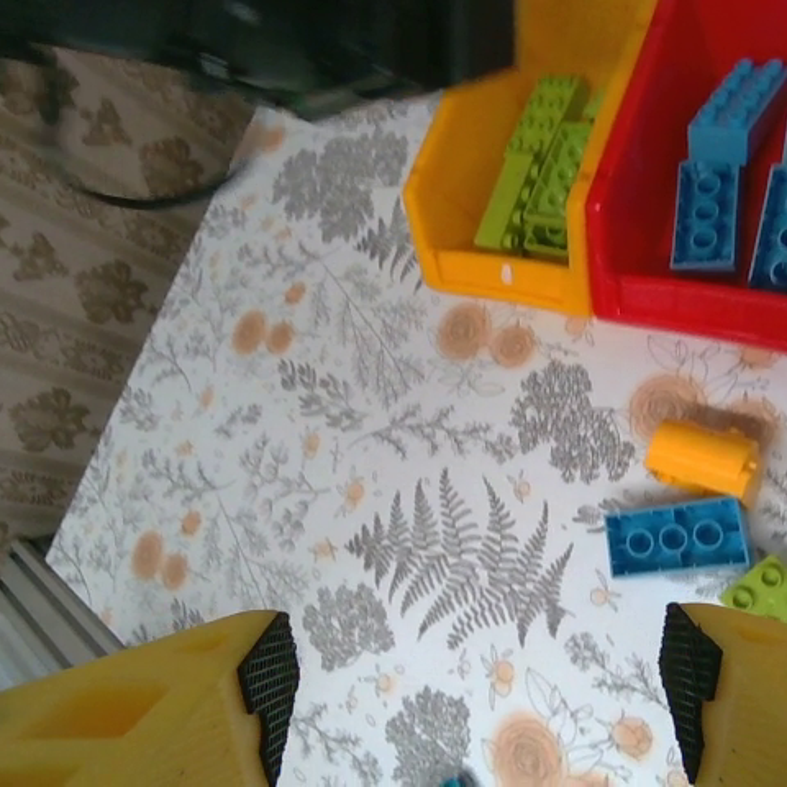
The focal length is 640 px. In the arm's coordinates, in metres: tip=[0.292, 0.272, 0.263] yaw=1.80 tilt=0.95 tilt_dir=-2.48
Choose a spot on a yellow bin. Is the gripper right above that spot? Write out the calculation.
Yellow bin: pixel (591, 40)
Going straight down, the gripper lands at: (749, 644)
Offset right in the picture ≈ -0.020 m
Offset up in the picture ≈ 0.338 m
Picture right, in the arm's axes = (cos(yaw), sin(yaw)) = (cos(1.80), sin(1.80)) = (-0.227, 0.974)
Picture up, in the arm's axes = (-sin(yaw), cos(yaw)) = (-0.974, -0.227)
Move = offset right × picture right + offset up × picture up = -0.020 × (-0.227, 0.974) + 0.338 × (-0.974, -0.227) = (-0.325, -0.096) m
Goal = tip + move = (0.292, 0.272) + (-0.325, -0.096) = (-0.033, 0.176) m
Length of the move = √((-0.325)² + (-0.096)²) = 0.339 m
Lined up (within 0.02 m)? 0.339 ≥ 0.02, so no
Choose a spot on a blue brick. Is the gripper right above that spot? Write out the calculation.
Blue brick: pixel (730, 127)
Going straight down, the gripper lands at: (749, 644)
Offset right in the picture ≈ 0.042 m (as if seen from straight overhead; perspective puts the point's pixel left of the landing spot)
Offset up in the picture ≈ 0.242 m
Picture right, in the arm's axes = (cos(yaw), sin(yaw)) = (cos(1.80), sin(1.80)) = (-0.227, 0.974)
Picture up, in the arm's axes = (-sin(yaw), cos(yaw)) = (-0.974, -0.227)
Move = offset right × picture right + offset up × picture up = 0.042 × (-0.227, 0.974) + 0.242 × (-0.974, -0.227) = (-0.245, -0.014) m
Goal = tip + move = (0.292, 0.272) + (-0.245, -0.014) = (0.047, 0.258) m
Length of the move = √((-0.245)² + (-0.014)²) = 0.245 m
Lined up (within 0.02 m)? 0.245 ≥ 0.02, so no
